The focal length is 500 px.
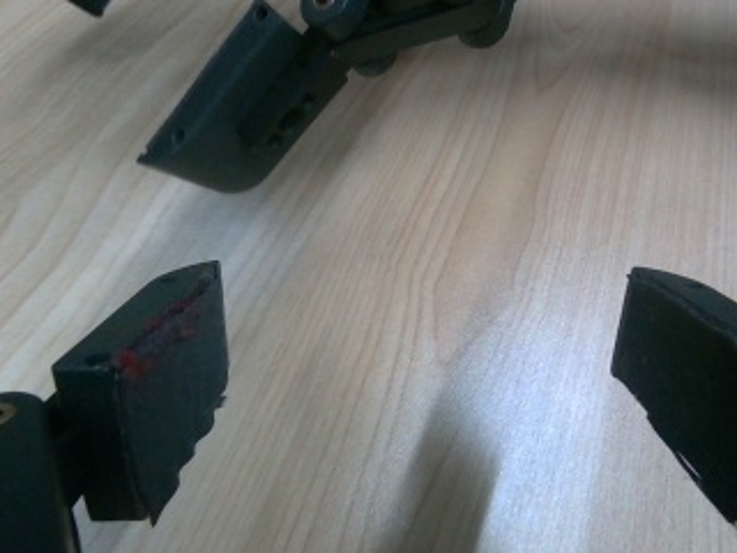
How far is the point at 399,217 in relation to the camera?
16.2 centimetres

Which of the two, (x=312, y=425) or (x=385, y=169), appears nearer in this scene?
(x=312, y=425)

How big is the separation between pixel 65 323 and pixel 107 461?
3.20 inches

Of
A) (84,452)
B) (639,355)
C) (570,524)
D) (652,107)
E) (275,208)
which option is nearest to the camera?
(84,452)

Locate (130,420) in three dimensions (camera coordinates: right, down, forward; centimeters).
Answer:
(-3.0, 1.8, 6.4)

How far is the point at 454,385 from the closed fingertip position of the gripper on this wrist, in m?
0.034

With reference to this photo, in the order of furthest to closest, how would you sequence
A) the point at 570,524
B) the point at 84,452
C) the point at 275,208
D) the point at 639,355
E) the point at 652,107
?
the point at 652,107 → the point at 275,208 → the point at 570,524 → the point at 639,355 → the point at 84,452

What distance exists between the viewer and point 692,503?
128 mm

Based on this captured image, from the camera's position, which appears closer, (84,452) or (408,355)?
(84,452)

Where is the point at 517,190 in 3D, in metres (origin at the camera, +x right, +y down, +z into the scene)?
(0.052, -0.030, 0.174)

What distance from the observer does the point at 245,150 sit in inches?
4.05

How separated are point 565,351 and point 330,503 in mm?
79

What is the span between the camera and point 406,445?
127 millimetres

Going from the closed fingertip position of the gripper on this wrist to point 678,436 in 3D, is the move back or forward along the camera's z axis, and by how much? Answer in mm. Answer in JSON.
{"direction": "back", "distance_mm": 32}

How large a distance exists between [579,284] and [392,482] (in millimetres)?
85

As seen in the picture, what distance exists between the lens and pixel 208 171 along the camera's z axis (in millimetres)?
101

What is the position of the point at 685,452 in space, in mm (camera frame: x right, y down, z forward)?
(51, 29, 80)

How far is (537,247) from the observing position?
0.534 feet

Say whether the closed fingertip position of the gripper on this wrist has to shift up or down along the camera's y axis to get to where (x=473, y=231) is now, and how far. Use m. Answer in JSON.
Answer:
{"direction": "up", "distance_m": 0.022}

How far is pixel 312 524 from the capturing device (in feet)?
0.378

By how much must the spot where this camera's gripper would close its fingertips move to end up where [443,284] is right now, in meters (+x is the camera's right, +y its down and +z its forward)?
(0.011, -0.005, 0.038)

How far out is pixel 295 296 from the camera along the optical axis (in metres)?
0.143

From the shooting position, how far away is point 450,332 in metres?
0.144

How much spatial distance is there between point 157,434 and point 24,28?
0.184m

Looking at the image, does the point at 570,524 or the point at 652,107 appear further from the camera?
the point at 652,107

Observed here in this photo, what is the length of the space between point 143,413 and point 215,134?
54 mm

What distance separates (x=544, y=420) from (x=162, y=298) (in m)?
0.104
